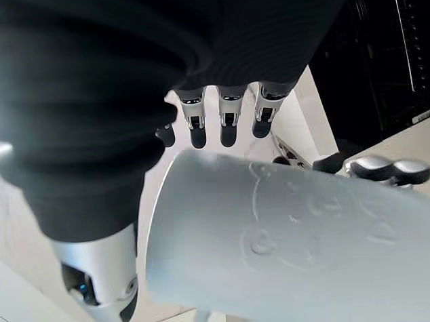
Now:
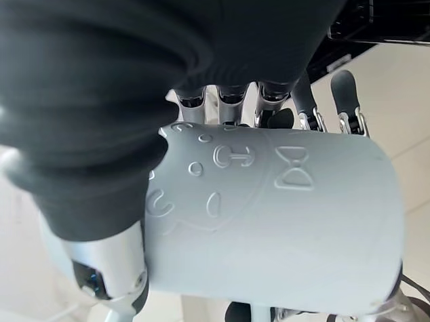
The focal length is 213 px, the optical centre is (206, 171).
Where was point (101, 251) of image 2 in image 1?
on the gripper
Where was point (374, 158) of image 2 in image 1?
out of view
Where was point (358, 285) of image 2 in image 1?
out of view
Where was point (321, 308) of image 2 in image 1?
out of view
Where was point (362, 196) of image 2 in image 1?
out of view
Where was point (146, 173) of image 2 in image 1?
on the gripper
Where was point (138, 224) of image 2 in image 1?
on the gripper
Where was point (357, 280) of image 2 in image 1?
out of view
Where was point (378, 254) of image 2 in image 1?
out of view
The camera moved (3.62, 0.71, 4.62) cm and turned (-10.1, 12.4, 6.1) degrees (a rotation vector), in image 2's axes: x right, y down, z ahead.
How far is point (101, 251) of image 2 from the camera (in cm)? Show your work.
Match in image 1: it moves with the camera, so can't triangulate
Depth by eye ≈ 7.0 cm
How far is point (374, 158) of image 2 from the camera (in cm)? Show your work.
Match in image 1: out of view, so can't triangulate
Depth by eye ≈ 9.0 cm
